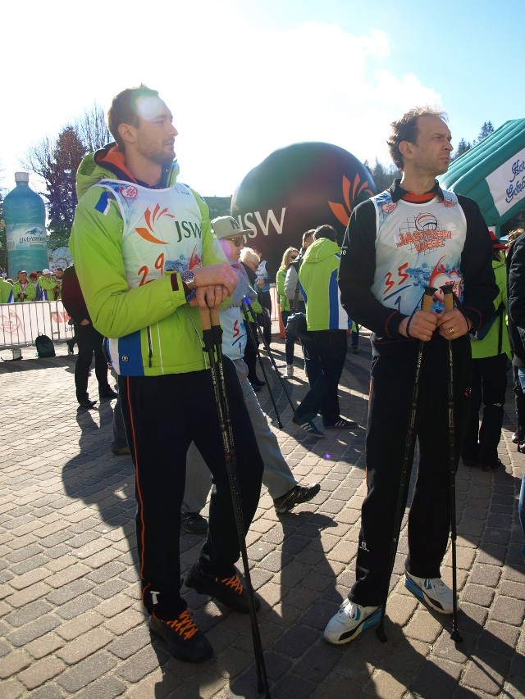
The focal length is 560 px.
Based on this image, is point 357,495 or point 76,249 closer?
point 76,249

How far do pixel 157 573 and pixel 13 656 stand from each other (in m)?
0.83

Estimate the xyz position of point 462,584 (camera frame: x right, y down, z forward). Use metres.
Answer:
(1.09, 1.28, 3.06)

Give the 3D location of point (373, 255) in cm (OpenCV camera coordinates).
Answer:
(53, -45, 267)

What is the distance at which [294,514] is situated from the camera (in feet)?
13.4

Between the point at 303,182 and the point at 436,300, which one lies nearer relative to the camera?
the point at 436,300

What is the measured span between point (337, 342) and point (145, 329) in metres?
3.84

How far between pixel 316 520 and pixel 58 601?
175 cm

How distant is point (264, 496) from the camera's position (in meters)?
4.50

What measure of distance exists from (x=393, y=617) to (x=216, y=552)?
3.08ft

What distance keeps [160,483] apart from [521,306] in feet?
7.05

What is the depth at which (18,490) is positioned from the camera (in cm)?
491

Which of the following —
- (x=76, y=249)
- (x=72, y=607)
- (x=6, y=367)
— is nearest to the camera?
(x=76, y=249)

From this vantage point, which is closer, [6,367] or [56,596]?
[56,596]

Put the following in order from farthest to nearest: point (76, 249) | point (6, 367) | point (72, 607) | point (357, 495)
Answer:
point (6, 367)
point (357, 495)
point (72, 607)
point (76, 249)

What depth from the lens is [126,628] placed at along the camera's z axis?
284 cm

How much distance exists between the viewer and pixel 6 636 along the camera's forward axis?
112 inches

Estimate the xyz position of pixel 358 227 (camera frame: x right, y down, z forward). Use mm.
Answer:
(452, -579, 2660)

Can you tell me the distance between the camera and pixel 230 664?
254cm

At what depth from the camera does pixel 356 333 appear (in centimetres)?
1088

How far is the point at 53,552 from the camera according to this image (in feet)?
12.2

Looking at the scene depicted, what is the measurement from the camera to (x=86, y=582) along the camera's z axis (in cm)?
331

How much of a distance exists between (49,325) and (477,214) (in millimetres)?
13085
